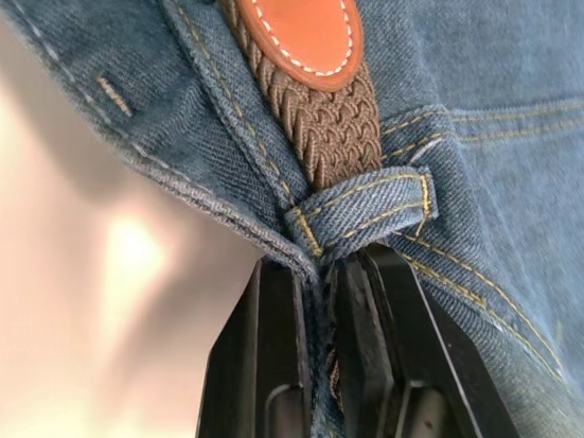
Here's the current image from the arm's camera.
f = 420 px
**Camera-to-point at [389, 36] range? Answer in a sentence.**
I'd estimate 4.1 in.

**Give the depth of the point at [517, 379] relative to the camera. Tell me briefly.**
Approximately 3.7 in.

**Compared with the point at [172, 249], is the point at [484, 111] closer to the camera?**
no

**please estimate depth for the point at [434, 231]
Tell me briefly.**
Roughly 3.9 in.

